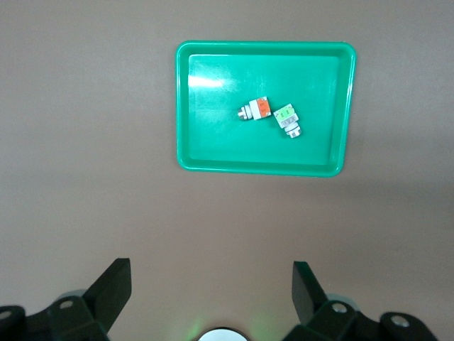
camera depth of the green tray at pixel (213,136) ... 57.9 centimeters
